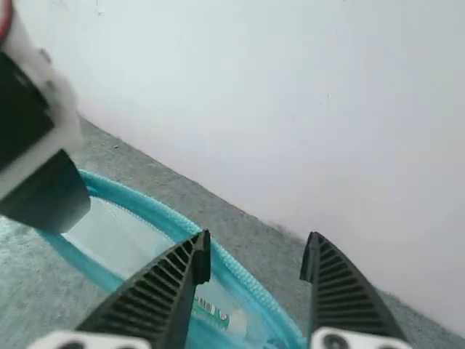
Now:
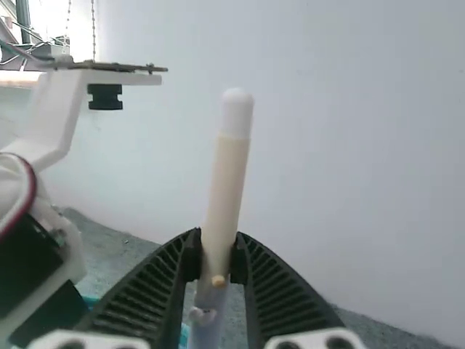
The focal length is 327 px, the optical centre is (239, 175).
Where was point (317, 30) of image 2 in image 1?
out of view
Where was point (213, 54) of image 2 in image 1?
out of view
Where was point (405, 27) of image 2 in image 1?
out of view
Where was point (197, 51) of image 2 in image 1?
out of view
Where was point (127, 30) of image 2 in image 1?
out of view
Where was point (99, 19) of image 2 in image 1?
out of view
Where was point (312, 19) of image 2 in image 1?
out of view
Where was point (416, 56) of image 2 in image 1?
out of view
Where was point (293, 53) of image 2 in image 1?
out of view
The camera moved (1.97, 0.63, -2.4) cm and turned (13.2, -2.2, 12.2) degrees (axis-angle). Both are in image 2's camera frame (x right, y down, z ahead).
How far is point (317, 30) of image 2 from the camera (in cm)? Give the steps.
Match in image 1: out of view, so can't triangulate
Estimated depth ≈ 43.0 cm
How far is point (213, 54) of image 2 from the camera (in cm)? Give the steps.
Match in image 1: out of view, so can't triangulate
Estimated depth ≈ 52.0 cm
